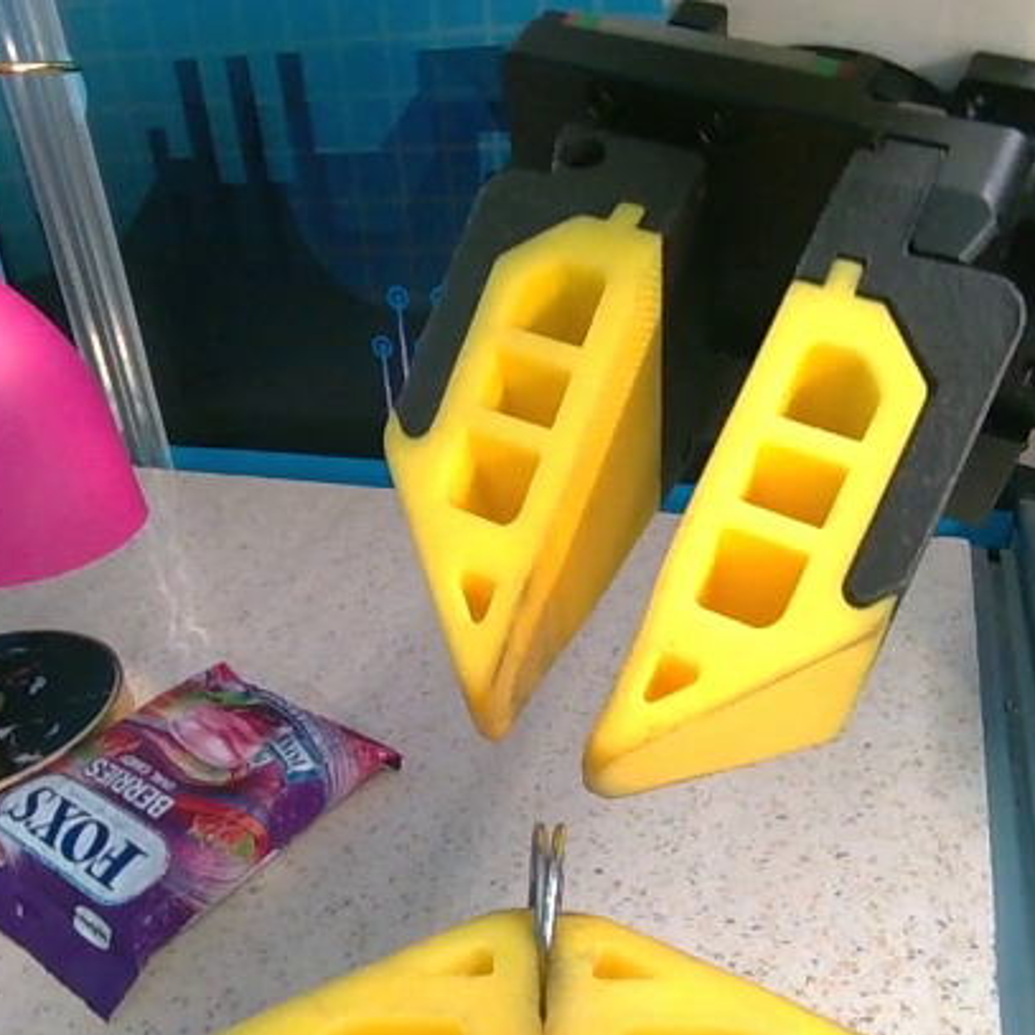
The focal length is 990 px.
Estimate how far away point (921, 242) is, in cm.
11.2
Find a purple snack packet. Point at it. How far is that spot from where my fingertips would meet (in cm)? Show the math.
Where the fingertips would meet: at (544, 972), depth ≈ 9.3 cm
Purple snack packet: at (110, 850), depth ≈ 39.9 cm
Ahead = object depth - fingertip depth = 39.9 - 9.3 = 30.6 cm
Right of the fingertips ≈ -17.2 cm
Down from the fingertips ≈ 6.4 cm
Total distance = √(ahead² + right² + down²) = √(30.6² + (-17.2)² + 6.4²) = 35.7 cm
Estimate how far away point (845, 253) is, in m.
0.114
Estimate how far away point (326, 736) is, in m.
0.458
